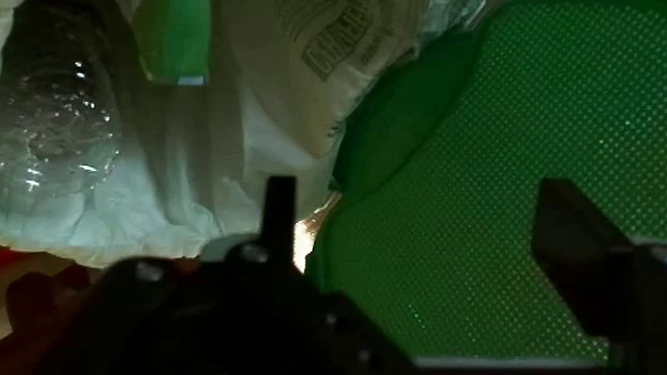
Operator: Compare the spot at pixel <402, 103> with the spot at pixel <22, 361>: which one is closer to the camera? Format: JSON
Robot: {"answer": "spot at pixel <402, 103>"}
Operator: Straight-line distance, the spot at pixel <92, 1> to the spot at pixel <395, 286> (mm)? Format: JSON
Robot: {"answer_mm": 243}
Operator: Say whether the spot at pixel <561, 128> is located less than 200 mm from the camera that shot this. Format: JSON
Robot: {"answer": false}
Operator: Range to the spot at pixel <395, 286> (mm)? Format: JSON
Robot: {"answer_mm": 345}
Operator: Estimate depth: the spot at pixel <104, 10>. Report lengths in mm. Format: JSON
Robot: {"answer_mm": 389}
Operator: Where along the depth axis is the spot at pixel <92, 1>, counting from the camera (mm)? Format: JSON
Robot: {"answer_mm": 383}
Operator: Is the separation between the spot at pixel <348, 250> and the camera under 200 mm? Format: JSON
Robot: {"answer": false}
